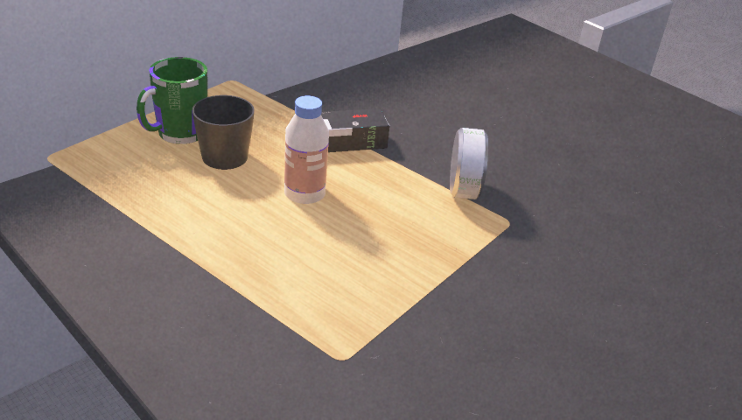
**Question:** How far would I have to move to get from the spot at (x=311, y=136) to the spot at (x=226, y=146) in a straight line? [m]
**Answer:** 0.128

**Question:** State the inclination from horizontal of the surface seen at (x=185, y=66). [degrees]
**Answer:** 90

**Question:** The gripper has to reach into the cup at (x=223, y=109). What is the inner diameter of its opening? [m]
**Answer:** 0.071

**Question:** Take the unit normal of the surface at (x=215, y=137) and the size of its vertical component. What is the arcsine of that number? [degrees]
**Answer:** 7

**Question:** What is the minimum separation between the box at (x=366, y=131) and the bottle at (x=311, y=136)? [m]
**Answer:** 0.059

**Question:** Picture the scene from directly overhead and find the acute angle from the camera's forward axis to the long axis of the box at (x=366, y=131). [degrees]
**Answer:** 72

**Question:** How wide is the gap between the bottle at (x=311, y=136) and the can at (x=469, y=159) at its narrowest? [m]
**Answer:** 0.152

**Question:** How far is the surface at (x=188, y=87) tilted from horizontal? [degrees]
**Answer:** 89

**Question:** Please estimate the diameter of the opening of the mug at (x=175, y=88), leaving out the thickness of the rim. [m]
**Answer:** 0.062

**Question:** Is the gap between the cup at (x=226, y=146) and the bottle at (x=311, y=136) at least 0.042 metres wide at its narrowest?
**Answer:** yes

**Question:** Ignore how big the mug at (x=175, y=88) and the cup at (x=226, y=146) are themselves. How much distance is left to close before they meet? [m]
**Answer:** 0.011

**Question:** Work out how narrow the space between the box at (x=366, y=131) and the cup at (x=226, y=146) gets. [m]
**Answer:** 0.074

